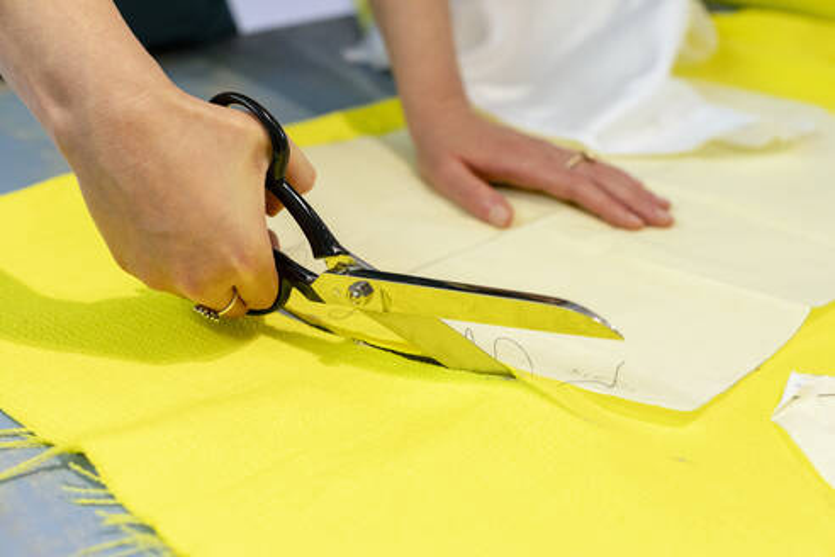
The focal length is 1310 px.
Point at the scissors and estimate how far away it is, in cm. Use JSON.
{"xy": [397, 289], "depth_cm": 61.5}
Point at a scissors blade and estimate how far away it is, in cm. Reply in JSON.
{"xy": [455, 303], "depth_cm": 60.1}
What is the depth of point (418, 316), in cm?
62.7
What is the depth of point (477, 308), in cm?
59.8
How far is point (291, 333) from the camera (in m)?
0.68
